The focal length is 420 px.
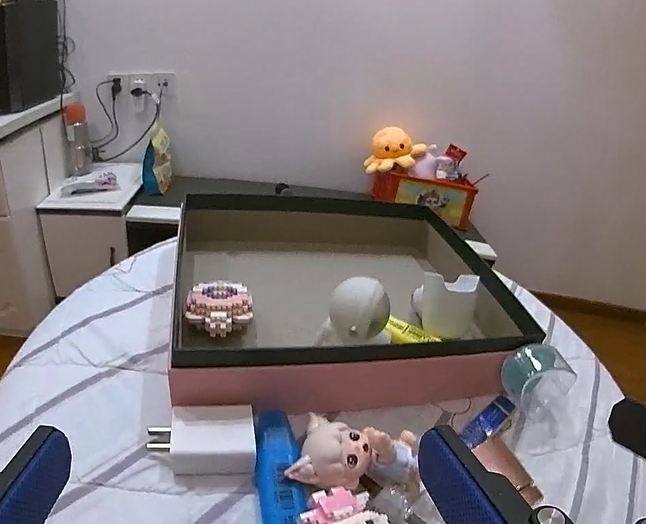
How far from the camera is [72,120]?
3.875 feet

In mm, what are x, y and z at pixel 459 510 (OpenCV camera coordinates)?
(35, 55, 82)

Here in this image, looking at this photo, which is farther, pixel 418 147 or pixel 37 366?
pixel 418 147

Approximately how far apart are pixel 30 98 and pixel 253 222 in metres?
1.10

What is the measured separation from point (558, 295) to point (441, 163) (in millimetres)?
1017

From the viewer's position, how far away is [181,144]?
1416 millimetres

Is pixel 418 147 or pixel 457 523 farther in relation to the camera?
pixel 418 147

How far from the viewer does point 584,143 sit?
5.001ft

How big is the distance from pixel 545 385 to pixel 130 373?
0.33 m

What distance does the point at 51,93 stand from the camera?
1.13m

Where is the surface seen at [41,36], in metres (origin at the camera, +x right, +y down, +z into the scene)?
(-0.839, -0.766, 0.985)

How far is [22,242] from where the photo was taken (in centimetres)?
101.2

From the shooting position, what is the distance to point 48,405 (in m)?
0.22

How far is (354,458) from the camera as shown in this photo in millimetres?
215

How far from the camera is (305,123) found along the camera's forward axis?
1.43 meters

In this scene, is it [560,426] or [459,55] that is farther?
[459,55]

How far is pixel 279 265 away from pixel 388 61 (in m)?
1.19

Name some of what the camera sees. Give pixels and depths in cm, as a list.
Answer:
- doll [343,456]: 21.3 cm
- blue case [282,501]: 19.8 cm
- pink-sided box [326,386]: 26.1 cm
- white charger [212,443]: 21.4 cm
